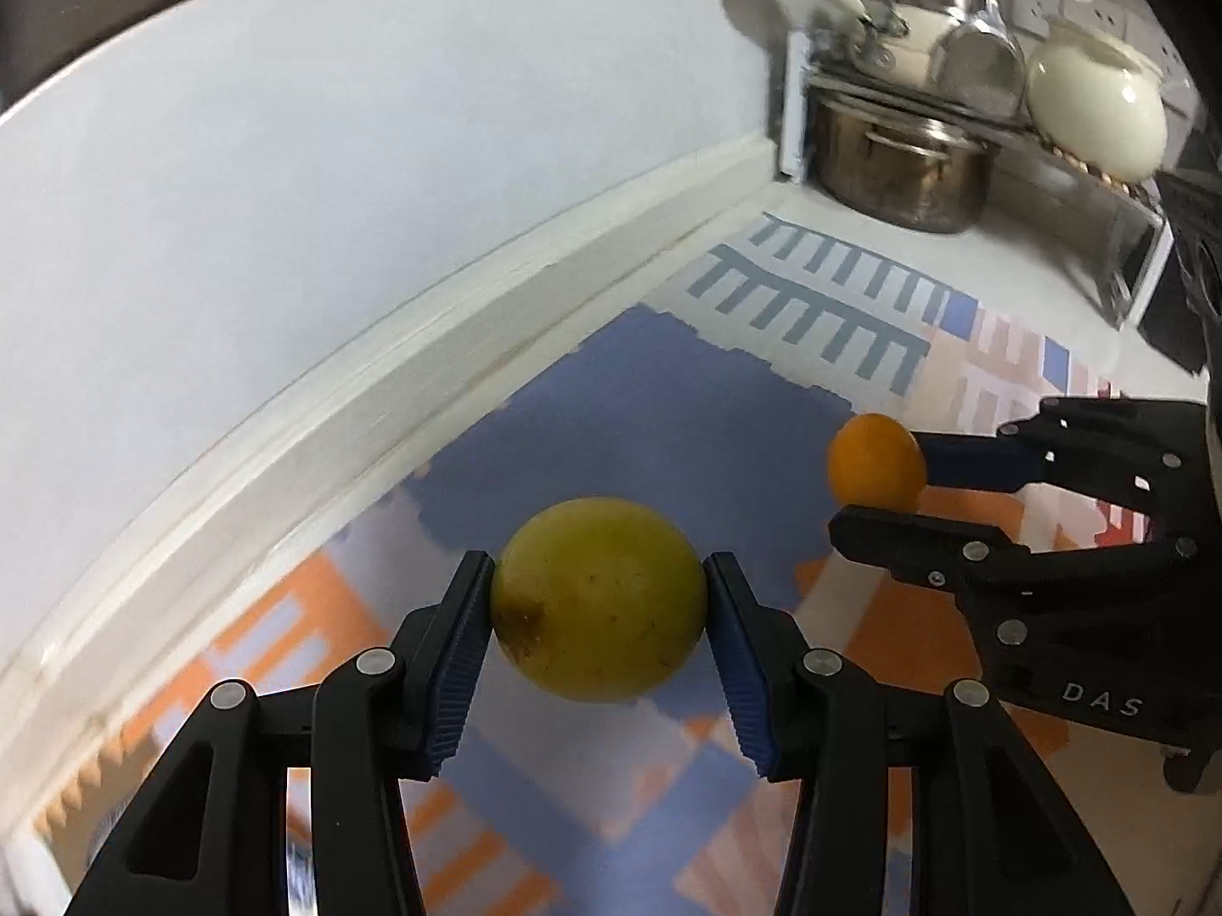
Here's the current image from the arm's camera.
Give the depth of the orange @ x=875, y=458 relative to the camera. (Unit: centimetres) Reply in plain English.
The range from the camera to the orange @ x=875, y=458 is 14.3 cm.
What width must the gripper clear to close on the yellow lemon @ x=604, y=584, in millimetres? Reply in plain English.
The true width of the yellow lemon @ x=604, y=584 is 46 mm.
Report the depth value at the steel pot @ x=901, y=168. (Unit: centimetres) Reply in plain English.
Measured from the camera, the steel pot @ x=901, y=168 is 36.7 cm away.
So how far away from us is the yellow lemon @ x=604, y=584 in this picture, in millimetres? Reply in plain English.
The camera sees the yellow lemon @ x=604, y=584 at a depth of 99 mm.
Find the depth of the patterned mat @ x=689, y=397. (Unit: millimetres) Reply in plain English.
The depth of the patterned mat @ x=689, y=397 is 278 mm.
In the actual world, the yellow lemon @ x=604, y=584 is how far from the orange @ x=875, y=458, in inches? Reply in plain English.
The estimated distance from the orange @ x=875, y=458 to the yellow lemon @ x=604, y=584 is 3.8 in.
